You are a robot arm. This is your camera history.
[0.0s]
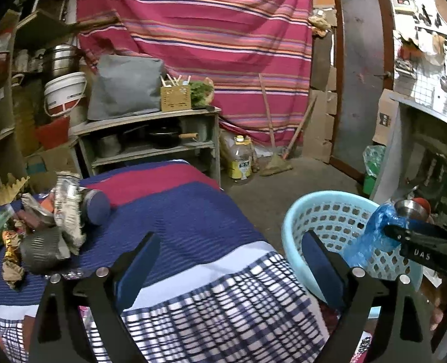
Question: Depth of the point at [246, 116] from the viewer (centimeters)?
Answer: The depth of the point at [246, 116] is 140.4 centimetres.

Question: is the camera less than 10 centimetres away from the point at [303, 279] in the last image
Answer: No.

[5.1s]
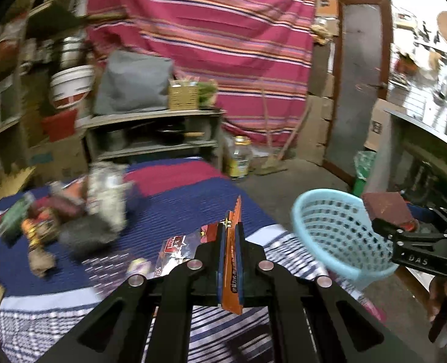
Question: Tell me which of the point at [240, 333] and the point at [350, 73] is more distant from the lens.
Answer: Between the point at [240, 333] and the point at [350, 73], the greater distance from the camera belongs to the point at [350, 73].

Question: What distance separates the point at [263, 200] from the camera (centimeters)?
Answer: The point at [263, 200] has a depth from the camera of 124.0 centimetres.

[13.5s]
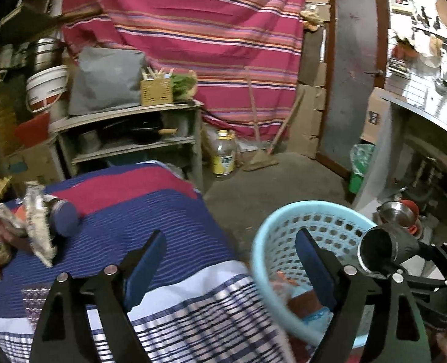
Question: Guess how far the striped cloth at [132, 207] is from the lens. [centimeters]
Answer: From the viewpoint of this photo, the striped cloth at [132, 207] is 27.6 centimetres away.

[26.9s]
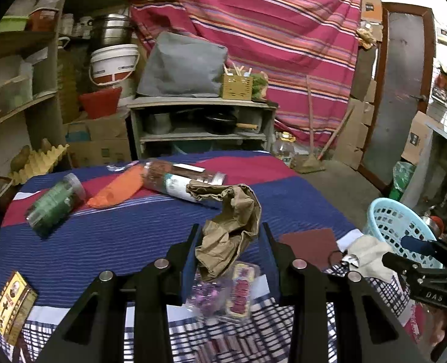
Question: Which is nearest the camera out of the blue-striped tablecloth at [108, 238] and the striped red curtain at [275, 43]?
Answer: In the depth comparison of the blue-striped tablecloth at [108, 238] and the striped red curtain at [275, 43], the closer one is the blue-striped tablecloth.

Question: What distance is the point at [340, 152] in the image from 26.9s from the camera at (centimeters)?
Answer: From the lens, the point at [340, 152] in the image from 26.9s is about 165.4 centimetres away.

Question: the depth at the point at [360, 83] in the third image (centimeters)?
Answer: From the look of it, the point at [360, 83] in the third image is 100.9 centimetres from the camera.

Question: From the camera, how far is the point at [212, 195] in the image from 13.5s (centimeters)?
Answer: The point at [212, 195] in the image from 13.5s is at a depth of 116.5 centimetres.

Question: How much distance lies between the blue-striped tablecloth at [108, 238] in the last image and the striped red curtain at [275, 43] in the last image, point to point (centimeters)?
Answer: The segment joining the blue-striped tablecloth at [108, 238] in the last image and the striped red curtain at [275, 43] in the last image has a length of 143.1 centimetres.

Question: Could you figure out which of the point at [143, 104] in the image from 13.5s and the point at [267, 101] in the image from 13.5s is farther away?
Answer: In terms of distance to the camera, between the point at [143, 104] in the image from 13.5s and the point at [267, 101] in the image from 13.5s the larger belongs to the point at [267, 101] in the image from 13.5s.

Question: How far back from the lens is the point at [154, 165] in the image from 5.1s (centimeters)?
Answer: The estimated depth of the point at [154, 165] in the image from 5.1s from the camera is 44.0 centimetres.

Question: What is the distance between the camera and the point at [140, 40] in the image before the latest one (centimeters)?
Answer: The camera's distance to the point at [140, 40] in the image before the latest one comes out to 84.5 centimetres.

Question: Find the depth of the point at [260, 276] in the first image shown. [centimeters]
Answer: From where the picture was taken, the point at [260, 276] in the first image shown is about 18.1 centimetres away.

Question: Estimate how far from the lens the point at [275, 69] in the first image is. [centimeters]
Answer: The camera's distance to the point at [275, 69] in the first image comes out to 130.3 centimetres.

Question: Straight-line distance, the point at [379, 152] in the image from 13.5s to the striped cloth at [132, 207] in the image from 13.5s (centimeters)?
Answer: Taking depth into account, the point at [379, 152] in the image from 13.5s and the striped cloth at [132, 207] in the image from 13.5s are 91.4 centimetres apart.

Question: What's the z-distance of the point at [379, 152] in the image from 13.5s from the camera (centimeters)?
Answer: Along the camera's viewing axis, the point at [379, 152] in the image from 13.5s is 61.2 centimetres out.

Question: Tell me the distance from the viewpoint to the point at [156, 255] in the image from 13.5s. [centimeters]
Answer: The point at [156, 255] in the image from 13.5s sits 9.3 centimetres from the camera.

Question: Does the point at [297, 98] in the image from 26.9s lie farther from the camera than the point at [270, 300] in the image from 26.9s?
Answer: Yes.

